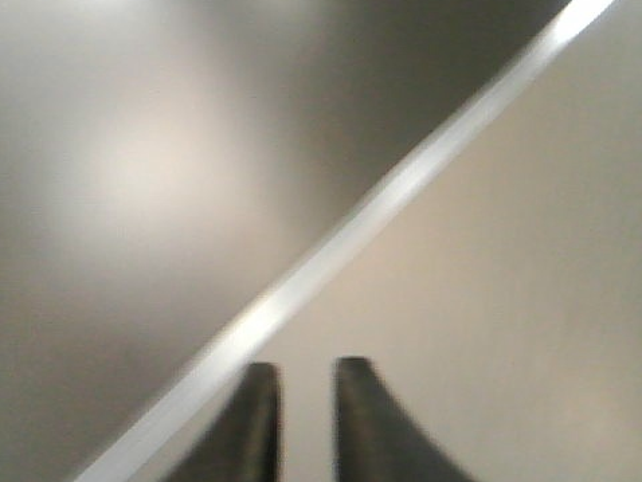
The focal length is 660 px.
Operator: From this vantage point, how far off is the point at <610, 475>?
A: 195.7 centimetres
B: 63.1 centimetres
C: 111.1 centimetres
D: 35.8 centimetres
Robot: D
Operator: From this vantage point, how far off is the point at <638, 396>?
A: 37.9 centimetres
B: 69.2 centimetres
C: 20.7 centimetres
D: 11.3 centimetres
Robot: A
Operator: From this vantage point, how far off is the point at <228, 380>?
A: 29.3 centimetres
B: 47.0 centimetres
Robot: B
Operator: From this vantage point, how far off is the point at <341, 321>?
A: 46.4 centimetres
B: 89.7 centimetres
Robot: A
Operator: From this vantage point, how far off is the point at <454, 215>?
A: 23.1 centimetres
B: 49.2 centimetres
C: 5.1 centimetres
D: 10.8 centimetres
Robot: B
